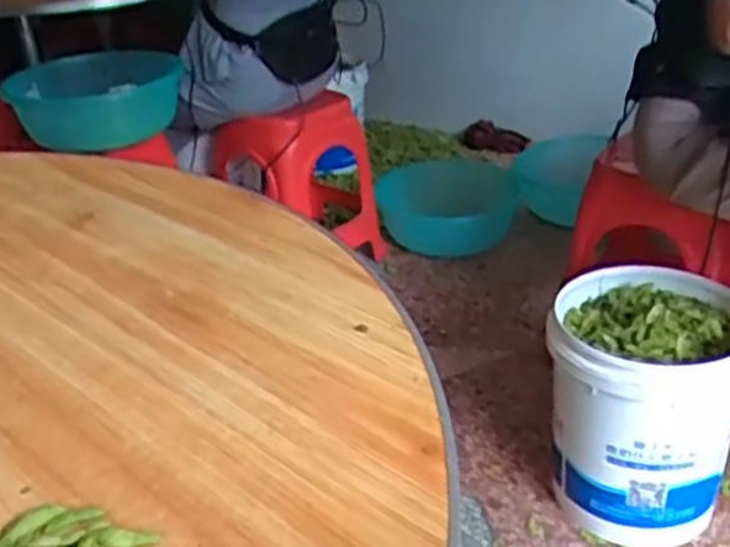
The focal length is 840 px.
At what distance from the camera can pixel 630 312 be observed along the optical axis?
136.8 centimetres

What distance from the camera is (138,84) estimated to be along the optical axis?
193.2 centimetres

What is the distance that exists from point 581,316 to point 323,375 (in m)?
0.908

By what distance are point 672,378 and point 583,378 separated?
122 mm

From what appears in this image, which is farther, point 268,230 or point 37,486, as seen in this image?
point 268,230

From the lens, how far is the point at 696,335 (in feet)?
4.305

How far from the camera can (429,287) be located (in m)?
2.140

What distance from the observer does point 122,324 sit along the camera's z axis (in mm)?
658

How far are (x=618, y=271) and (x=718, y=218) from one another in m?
0.171

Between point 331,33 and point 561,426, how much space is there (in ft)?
3.633

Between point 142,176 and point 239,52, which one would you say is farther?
point 239,52

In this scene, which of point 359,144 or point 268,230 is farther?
point 359,144

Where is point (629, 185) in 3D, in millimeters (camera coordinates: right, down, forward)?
(496, -166, 1601)

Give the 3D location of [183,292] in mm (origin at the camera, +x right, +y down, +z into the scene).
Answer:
(-152, 16, 692)

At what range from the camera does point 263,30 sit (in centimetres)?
187.7

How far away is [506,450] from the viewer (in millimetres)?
1602

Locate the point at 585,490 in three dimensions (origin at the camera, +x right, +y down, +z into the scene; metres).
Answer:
(0.360, 0.356, 1.392)

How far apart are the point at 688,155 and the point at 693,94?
0.158m

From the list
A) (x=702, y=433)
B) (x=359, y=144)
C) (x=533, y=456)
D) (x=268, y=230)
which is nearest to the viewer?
(x=268, y=230)

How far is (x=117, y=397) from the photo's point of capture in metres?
0.570

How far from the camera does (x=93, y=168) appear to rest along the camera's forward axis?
94.9 centimetres

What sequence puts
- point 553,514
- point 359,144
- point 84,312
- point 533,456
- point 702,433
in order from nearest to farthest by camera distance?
point 84,312
point 702,433
point 553,514
point 533,456
point 359,144

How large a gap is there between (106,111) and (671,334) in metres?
1.176
